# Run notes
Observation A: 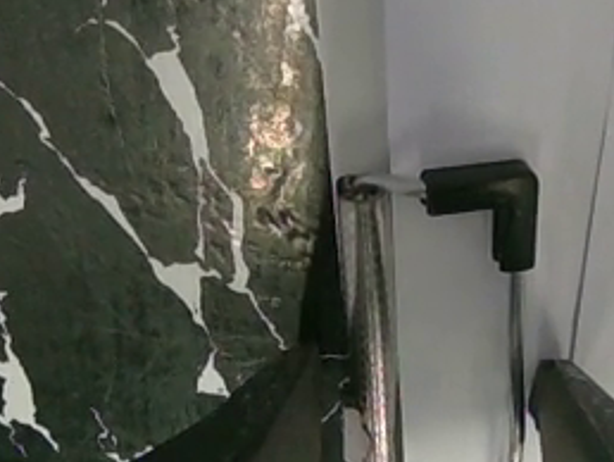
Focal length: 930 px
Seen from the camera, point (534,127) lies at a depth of 4.9 in.
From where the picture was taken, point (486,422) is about 5.9 in away.
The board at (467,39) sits 4.7 in from the camera.
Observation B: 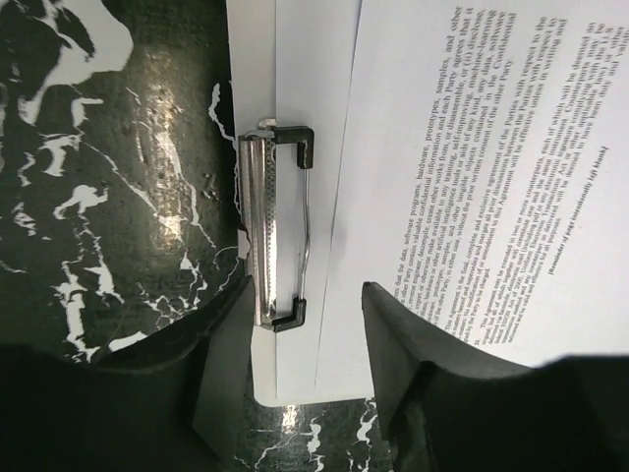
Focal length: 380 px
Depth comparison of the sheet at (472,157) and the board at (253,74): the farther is the sheet.
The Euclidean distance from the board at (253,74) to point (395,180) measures 2.8 in.
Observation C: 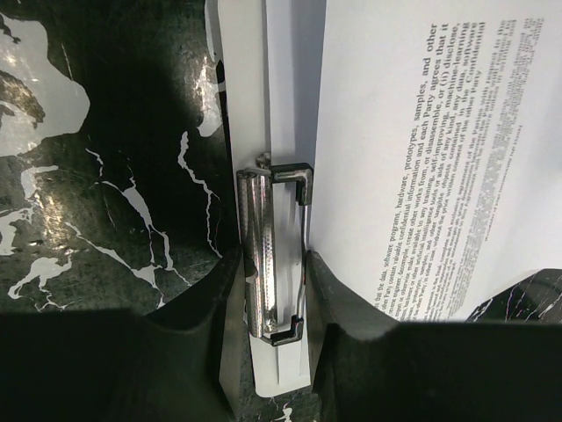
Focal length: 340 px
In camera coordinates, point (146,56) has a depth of 4.0 in.
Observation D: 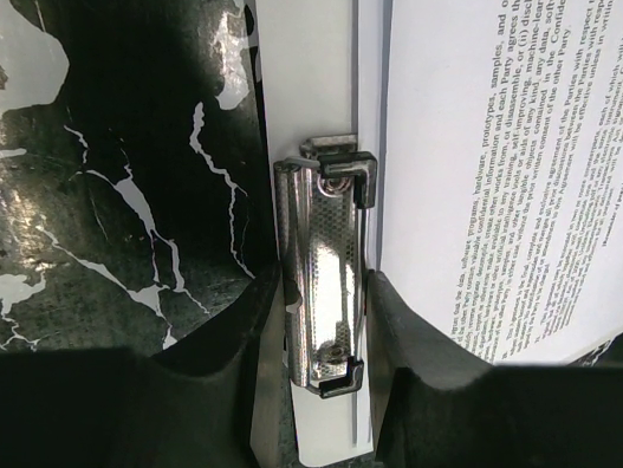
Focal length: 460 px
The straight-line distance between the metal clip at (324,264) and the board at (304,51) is 2.4 in.
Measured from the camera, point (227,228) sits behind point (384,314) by 1.4 in.
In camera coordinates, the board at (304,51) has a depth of 4.6 in.
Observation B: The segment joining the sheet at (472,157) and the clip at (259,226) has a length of 3.7 in.
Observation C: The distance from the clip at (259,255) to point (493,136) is 5.4 in.
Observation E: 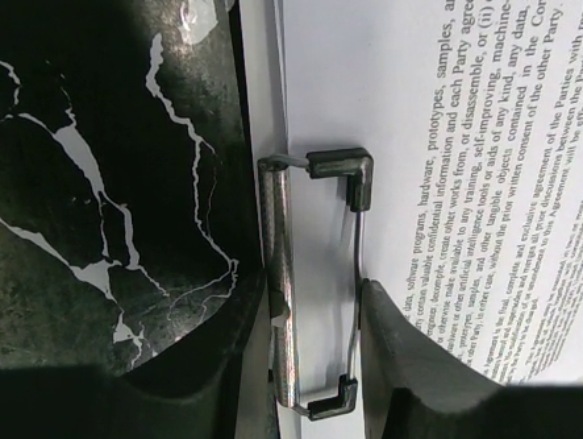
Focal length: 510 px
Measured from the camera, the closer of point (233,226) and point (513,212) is point (233,226).
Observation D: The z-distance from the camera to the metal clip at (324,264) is 5.6 in.
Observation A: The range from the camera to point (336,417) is 6.3 in.
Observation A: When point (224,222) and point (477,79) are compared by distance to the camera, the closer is point (477,79).
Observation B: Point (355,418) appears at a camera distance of 9.5 in.
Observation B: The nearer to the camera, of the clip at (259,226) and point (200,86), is point (200,86).
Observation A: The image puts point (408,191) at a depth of 5.1 in.
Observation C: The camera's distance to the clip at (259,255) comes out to 5.6 in.
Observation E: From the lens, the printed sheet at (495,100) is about 5.6 in away.
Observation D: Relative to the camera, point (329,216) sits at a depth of 5.3 in.
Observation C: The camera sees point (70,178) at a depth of 4.3 in.
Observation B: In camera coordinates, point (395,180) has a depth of 6.4 in.
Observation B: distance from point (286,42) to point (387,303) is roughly 3.7 in
